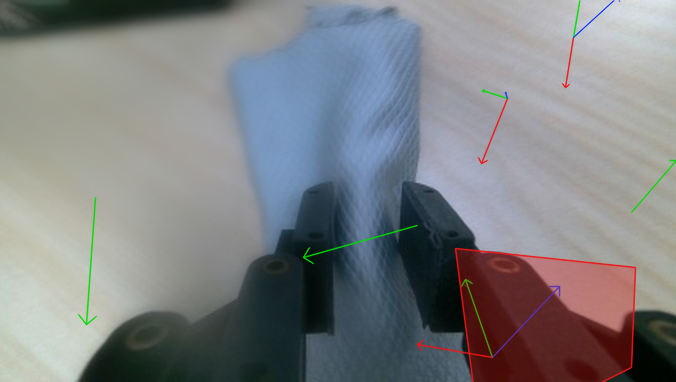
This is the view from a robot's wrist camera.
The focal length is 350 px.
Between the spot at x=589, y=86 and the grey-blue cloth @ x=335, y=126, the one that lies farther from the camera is the spot at x=589, y=86.
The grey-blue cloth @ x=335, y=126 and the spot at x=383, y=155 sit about 0.7 in from each other.
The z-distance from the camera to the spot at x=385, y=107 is 4.0 in.
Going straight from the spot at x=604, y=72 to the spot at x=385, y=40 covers 3.9 in.
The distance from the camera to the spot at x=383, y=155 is 3.8 in.
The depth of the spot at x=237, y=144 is 5.5 in.
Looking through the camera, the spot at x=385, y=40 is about 4.2 in away.
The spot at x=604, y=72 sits 5.5 in from the camera.
